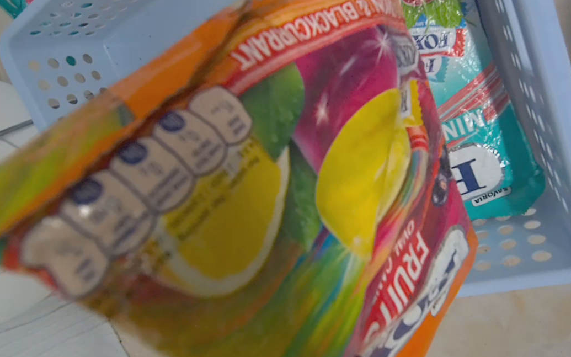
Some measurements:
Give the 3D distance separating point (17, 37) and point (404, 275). Around 304 millimeters.
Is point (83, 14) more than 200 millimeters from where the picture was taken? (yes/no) Yes.
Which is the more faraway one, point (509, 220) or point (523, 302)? Point (523, 302).
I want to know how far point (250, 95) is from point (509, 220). Around 205 millimeters.
